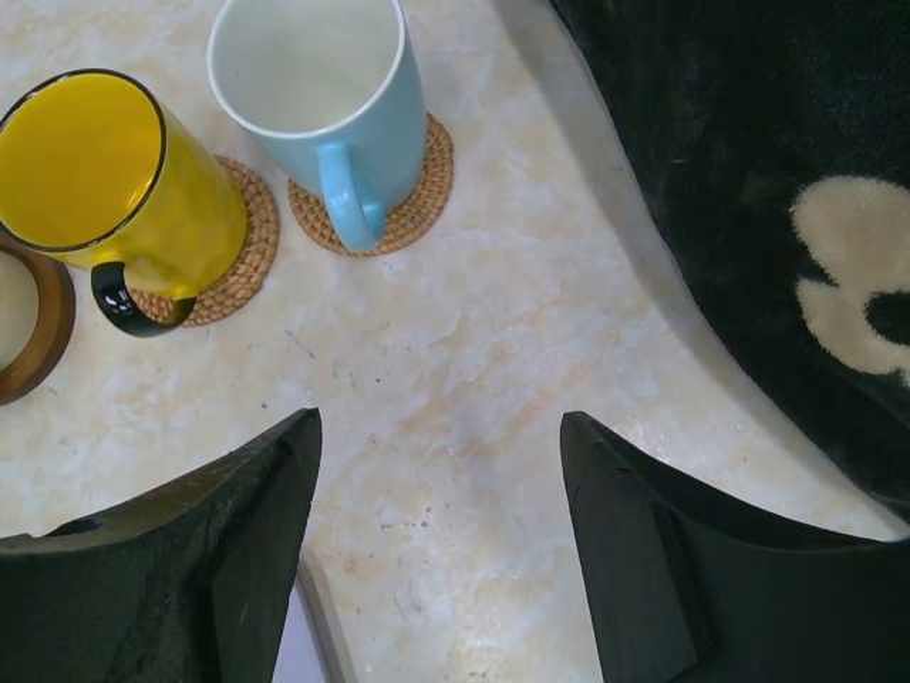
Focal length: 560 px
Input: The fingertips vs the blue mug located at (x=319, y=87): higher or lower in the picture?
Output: Lower
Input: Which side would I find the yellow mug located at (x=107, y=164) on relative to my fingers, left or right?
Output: Left
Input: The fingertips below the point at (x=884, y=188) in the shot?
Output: Yes
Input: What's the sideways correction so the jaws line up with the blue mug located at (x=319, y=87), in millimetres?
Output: Left 65 mm
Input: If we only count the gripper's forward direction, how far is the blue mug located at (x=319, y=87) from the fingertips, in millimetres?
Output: 203 mm
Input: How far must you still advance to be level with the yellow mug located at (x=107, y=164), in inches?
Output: 7.3 in
